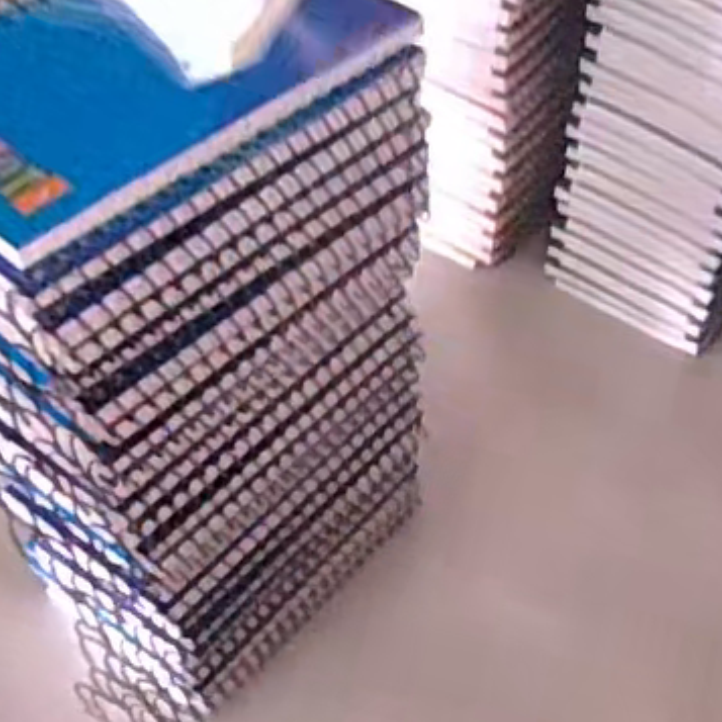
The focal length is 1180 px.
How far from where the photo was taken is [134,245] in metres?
0.291

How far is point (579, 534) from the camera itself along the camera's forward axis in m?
0.470

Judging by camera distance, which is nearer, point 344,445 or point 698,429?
point 344,445

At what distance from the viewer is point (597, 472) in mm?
493

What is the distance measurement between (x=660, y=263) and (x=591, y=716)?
21.7cm

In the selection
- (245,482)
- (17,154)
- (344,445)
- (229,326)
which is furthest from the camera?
(344,445)

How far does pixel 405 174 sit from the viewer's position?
1.174 ft

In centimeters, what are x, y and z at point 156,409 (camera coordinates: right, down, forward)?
(-5.6, 1.4, 33.2)

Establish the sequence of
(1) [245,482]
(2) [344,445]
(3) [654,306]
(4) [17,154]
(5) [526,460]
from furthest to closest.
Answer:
1. (3) [654,306]
2. (5) [526,460]
3. (2) [344,445]
4. (1) [245,482]
5. (4) [17,154]

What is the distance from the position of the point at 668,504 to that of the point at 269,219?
0.789ft

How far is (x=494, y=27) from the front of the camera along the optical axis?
0.500 m

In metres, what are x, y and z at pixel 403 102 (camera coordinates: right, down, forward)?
(0.012, -0.072, 0.339)

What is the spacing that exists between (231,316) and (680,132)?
24.5 cm

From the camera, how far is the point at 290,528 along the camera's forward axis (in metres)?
0.423

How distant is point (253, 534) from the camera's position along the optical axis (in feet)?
1.331

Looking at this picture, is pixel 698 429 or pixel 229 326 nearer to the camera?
pixel 229 326

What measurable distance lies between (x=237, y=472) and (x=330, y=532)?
80 mm

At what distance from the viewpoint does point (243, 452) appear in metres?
0.378

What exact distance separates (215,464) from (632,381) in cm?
23.6

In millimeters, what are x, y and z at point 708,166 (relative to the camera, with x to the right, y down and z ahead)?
(145, -81, 490)

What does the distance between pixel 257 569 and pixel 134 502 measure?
82 mm

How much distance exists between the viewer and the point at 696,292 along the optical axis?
531mm

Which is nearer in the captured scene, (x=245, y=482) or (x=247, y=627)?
(x=245, y=482)
